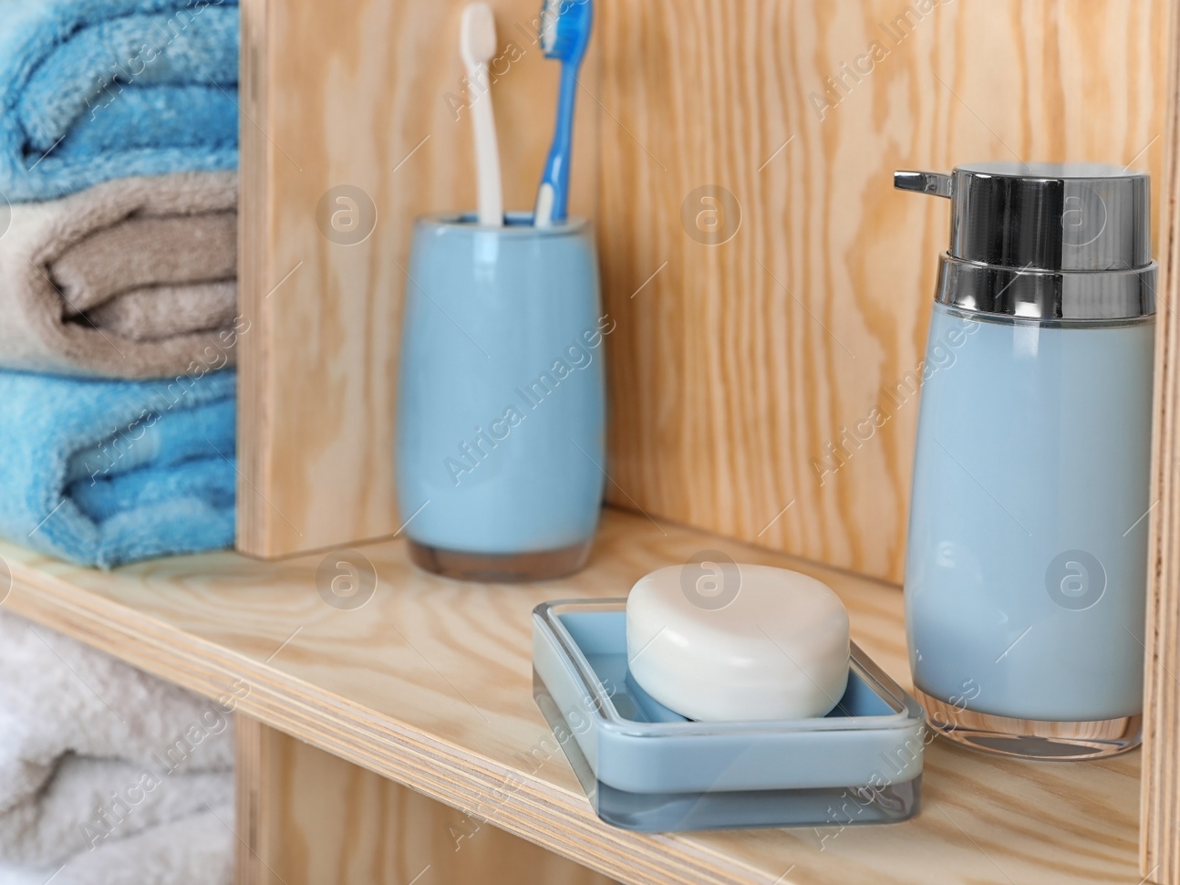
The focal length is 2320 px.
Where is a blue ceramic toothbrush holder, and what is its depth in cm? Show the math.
Position in the image: (502, 398)
Endpoints: (499, 578), (507, 213)
Apparent span = sqrt((507 - 499)**2 + (578 - 213)**2) = 365 px
Physical span ~ 12.8 cm
Depth = focal length * physical span / apparent span = 2320 * 12.8 / 365 = 81.4 cm
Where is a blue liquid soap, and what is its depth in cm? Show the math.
Position in the image: (1034, 461)
Endpoints: (1025, 754), (1043, 167)
Apparent span = sqrt((1043 - 1025)**2 + (754 - 167)**2) = 587 px
Physical span ~ 16.2 cm
Depth = focal length * physical span / apparent span = 2320 * 16.2 / 587 = 64.0 cm
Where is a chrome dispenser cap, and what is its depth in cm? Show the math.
Position in the image: (1046, 239)
Endpoints: (894, 183), (1154, 265)
Apparent span = sqrt((1154 - 894)**2 + (265 - 183)**2) = 273 px
Physical span ~ 7.4 cm
Depth = focal length * physical span / apparent span = 2320 * 7.4 / 273 = 62.9 cm
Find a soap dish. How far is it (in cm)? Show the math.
Position in the image: (718, 755)
Endpoints: (533, 694), (919, 787)
Apparent span = sqrt((919 - 533)**2 + (787 - 694)**2) = 397 px
Physical span ~ 10.4 cm
Depth = focal length * physical span / apparent span = 2320 * 10.4 / 397 = 60.8 cm
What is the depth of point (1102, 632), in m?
0.637
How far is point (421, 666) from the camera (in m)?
0.731
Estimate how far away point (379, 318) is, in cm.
85.7
